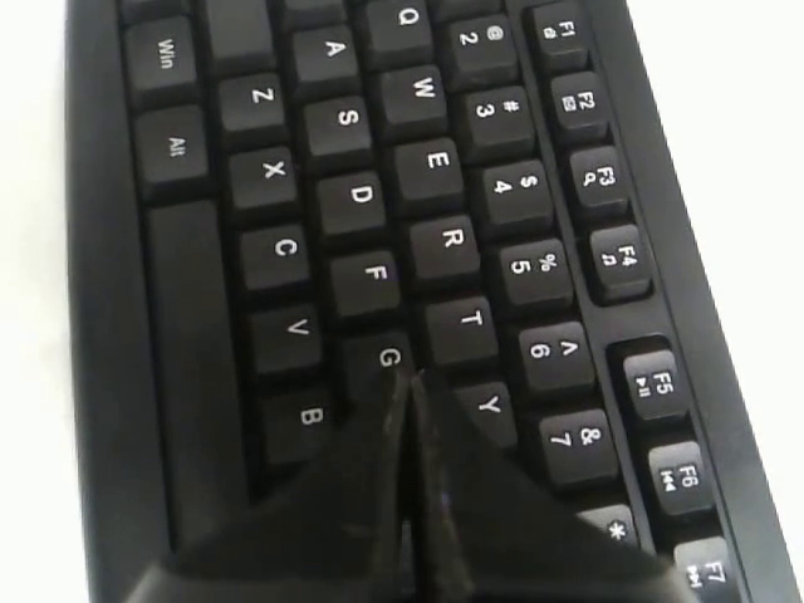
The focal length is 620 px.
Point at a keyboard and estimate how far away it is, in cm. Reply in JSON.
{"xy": [328, 194], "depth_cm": 14.1}
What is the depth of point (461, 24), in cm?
14.9
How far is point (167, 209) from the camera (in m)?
0.142
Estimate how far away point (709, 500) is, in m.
0.127
